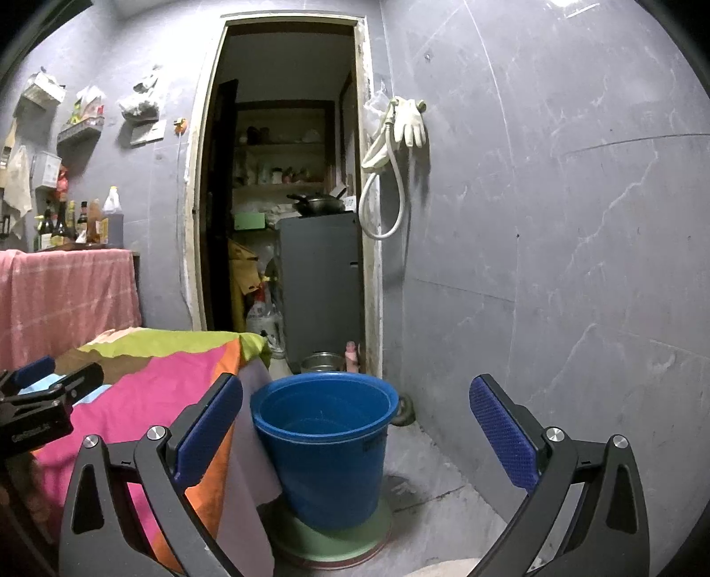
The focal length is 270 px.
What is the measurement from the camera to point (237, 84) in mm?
1434

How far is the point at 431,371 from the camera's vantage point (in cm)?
89.6

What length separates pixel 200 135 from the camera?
32.72 inches

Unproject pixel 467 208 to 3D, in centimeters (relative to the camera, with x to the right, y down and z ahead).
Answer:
(30.4, -23.0, 64.6)

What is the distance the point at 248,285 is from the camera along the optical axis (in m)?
1.853

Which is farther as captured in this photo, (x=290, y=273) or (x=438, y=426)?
(x=290, y=273)

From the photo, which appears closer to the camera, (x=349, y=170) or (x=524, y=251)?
(x=524, y=251)

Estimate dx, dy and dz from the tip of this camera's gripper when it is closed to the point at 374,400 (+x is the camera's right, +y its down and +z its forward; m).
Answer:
(0.044, 0.178, 0.405)

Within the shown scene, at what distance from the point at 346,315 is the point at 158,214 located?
105.0cm

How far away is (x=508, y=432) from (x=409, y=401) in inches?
42.62

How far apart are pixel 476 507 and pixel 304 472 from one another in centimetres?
56.7

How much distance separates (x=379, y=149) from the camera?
0.883 metres

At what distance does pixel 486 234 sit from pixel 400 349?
2.233 ft

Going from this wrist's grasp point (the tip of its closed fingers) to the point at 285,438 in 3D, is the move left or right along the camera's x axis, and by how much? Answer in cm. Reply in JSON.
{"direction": "left", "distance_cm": 9.7}

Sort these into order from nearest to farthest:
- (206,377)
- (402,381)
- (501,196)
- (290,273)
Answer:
1. (206,377)
2. (501,196)
3. (402,381)
4. (290,273)

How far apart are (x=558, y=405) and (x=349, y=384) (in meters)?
0.445

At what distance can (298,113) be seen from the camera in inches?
80.08

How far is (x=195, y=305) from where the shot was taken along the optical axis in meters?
0.922

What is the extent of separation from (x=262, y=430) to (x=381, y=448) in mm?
199

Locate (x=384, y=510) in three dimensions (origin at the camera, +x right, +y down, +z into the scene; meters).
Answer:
(0.077, 0.518, 0.505)

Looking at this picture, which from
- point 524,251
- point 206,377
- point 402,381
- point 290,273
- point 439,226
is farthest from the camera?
point 290,273

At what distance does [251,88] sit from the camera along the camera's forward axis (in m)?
1.650

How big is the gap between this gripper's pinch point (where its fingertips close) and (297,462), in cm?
32.7

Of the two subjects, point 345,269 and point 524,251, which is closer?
point 524,251

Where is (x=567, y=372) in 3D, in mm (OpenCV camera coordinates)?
(394, 140, 370)

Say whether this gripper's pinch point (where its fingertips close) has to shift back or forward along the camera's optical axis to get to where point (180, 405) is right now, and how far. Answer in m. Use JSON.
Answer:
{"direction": "forward", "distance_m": 0.147}

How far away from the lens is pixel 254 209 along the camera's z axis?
207.6 centimetres
